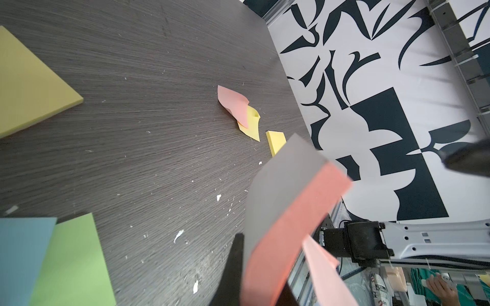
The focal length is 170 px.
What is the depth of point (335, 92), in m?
0.678
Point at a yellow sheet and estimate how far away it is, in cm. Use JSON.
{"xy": [250, 132], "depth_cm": 38.5}
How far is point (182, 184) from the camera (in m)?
0.230
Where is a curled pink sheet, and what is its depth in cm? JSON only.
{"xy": [233, 101], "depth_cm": 35.2}
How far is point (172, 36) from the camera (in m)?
0.300
